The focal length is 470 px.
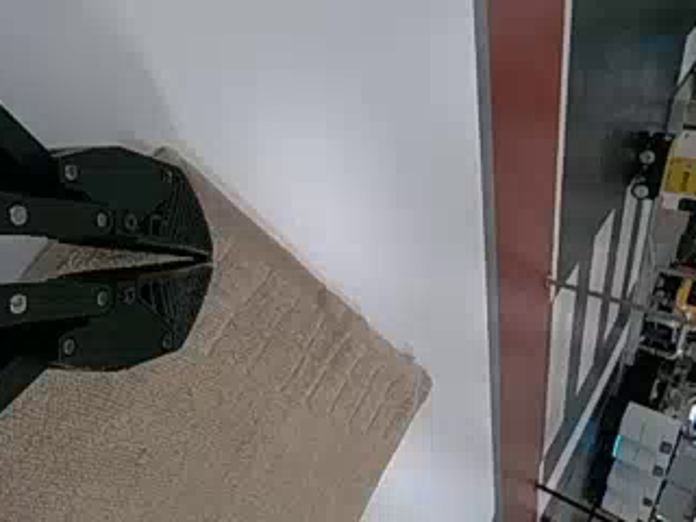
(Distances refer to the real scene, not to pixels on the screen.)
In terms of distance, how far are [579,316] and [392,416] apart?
14.972 ft

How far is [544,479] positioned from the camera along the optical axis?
5208 mm

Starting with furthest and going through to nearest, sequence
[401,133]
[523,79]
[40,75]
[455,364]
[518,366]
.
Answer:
[518,366] → [523,79] → [455,364] → [401,133] → [40,75]

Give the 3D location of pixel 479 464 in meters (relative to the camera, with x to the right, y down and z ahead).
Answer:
(0.177, 0.273, 0.623)

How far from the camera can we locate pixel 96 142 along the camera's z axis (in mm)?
176

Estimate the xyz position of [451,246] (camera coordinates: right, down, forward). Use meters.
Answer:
(0.089, -0.012, 0.399)

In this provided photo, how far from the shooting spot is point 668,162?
4.39 metres

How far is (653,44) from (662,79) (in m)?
0.75

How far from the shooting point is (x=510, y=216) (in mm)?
2586

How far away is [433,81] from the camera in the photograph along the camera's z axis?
320 millimetres

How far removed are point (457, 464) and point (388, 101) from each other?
449mm

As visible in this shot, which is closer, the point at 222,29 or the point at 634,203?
the point at 222,29

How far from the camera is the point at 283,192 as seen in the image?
0.25 m

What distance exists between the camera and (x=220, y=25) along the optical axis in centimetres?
20.0

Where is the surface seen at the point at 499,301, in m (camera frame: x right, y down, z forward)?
(0.907, 0.241, 2.783)

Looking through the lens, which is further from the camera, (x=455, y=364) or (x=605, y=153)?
(x=605, y=153)

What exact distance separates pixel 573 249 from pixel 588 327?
164.0 cm

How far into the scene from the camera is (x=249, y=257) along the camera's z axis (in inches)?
9.49

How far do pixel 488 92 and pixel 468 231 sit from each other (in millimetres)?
1865

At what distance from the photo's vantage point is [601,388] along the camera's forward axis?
6.47m

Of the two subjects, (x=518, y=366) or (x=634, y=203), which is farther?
(x=634, y=203)

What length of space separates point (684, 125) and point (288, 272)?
23.532 feet

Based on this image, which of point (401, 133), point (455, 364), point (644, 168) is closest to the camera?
point (401, 133)
